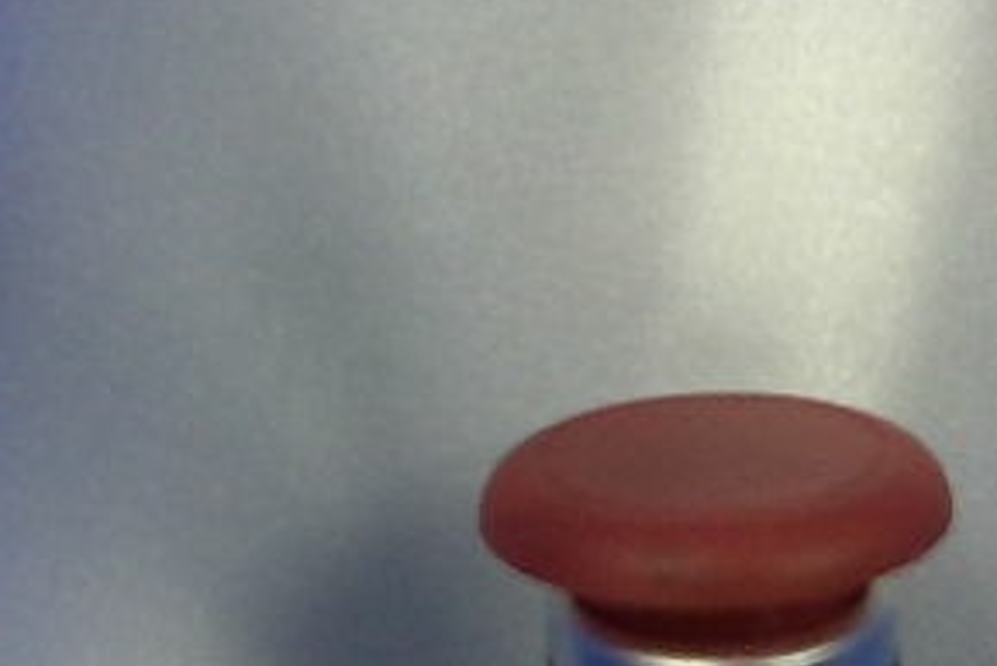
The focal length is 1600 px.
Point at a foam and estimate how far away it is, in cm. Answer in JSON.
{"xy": [453, 84], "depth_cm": 15.9}
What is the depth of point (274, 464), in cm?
16.6
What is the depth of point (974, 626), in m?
0.169
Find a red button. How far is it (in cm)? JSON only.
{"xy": [712, 522], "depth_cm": 12.8}
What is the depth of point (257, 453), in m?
0.166
